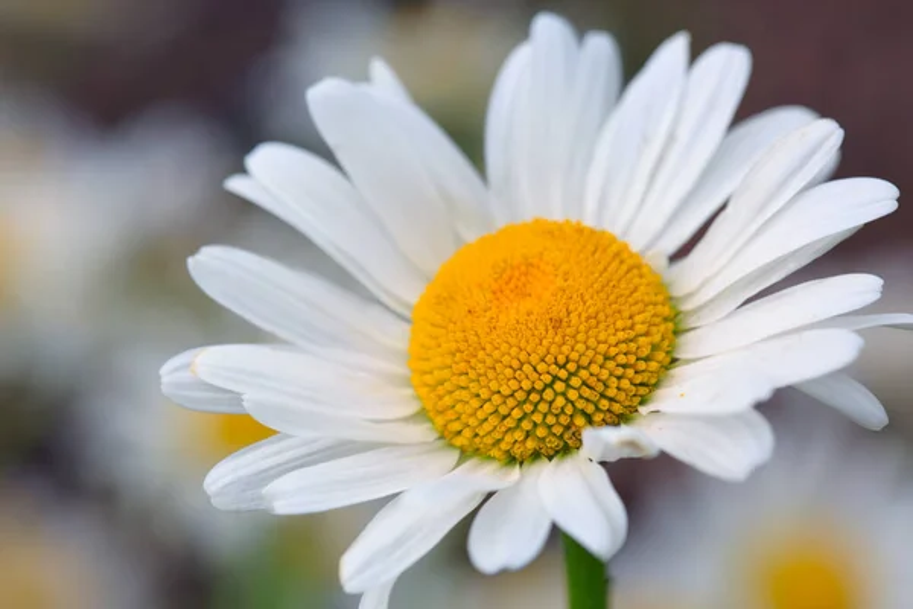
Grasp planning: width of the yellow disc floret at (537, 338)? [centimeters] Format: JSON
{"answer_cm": 1.5}
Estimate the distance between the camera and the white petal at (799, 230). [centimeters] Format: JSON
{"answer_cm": 10.4}
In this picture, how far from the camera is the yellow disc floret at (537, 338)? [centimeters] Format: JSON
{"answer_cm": 10.8}
